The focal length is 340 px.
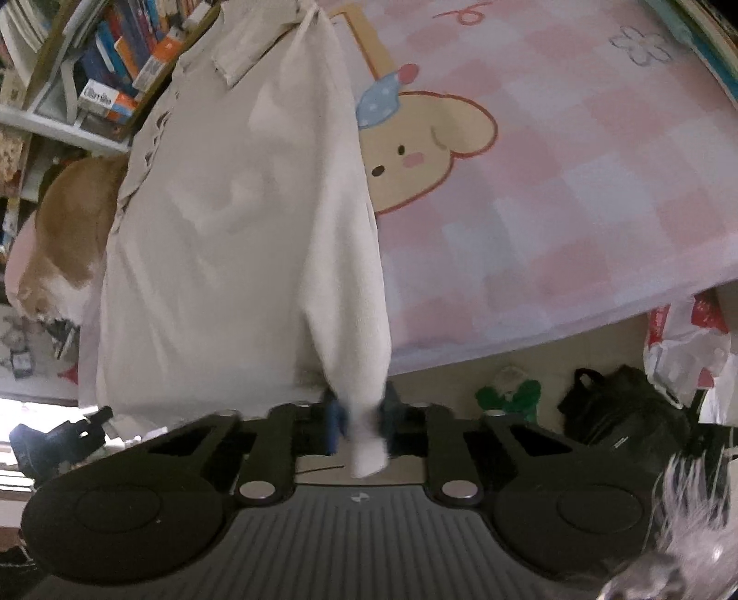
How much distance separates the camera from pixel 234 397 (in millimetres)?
198

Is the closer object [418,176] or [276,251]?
[418,176]

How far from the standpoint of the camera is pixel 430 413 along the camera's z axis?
3.60 inches

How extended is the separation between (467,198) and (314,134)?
0.344 ft

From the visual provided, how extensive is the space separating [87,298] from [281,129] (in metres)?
0.667

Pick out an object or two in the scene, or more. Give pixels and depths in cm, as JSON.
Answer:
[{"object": "cat", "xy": [69, 231], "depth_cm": 51.4}]

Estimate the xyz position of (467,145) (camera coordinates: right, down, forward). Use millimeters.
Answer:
(47, -71, 133)

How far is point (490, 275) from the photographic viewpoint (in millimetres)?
122

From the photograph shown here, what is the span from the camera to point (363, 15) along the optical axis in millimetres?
194

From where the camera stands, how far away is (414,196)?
14.5 centimetres

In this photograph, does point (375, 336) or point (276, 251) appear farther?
point (276, 251)

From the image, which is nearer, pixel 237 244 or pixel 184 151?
pixel 237 244

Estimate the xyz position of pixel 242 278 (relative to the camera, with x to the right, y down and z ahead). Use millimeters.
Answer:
(-72, -18, 205)

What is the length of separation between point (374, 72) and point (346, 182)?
89mm

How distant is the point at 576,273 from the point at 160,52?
2.469 ft

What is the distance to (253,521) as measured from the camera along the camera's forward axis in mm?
47

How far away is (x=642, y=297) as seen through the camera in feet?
0.301

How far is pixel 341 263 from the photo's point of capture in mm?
128
